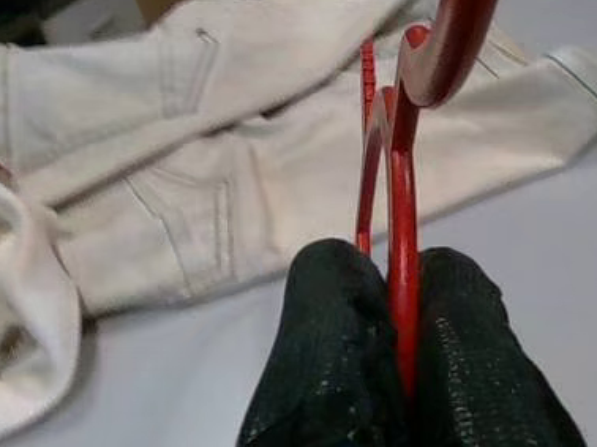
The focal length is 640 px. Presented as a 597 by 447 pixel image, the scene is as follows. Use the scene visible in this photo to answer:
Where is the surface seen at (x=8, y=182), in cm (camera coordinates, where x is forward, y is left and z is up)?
(39.2, 17.3, 2.5)

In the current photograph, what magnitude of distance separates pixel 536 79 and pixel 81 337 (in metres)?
0.255

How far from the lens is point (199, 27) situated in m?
0.515

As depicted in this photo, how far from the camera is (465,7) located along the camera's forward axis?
0.200ft

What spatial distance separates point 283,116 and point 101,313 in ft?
0.631

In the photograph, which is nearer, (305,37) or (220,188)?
(220,188)

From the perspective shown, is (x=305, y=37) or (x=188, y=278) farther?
(x=305, y=37)

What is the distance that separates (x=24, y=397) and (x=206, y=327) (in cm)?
7.8

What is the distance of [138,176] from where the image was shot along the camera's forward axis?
15.67 inches

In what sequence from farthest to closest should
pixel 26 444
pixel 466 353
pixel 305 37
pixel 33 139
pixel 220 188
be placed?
pixel 305 37 → pixel 33 139 → pixel 220 188 → pixel 26 444 → pixel 466 353

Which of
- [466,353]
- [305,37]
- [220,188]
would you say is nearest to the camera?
[466,353]

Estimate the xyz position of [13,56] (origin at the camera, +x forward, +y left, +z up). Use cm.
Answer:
(46.5, 20.3, 11.9)

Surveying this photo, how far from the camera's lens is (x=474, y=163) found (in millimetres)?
322

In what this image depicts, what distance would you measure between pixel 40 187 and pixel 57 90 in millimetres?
85

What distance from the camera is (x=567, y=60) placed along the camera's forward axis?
1.010 feet

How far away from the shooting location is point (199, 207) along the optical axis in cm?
33.4

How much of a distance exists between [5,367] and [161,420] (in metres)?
0.098

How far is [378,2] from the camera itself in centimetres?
50.6

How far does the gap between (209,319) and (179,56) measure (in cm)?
23.7

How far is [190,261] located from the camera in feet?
1.007

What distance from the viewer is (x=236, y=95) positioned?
1.435ft

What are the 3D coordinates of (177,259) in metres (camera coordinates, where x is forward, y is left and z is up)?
(0.308, 0.057, -0.017)

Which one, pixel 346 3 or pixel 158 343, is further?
pixel 346 3
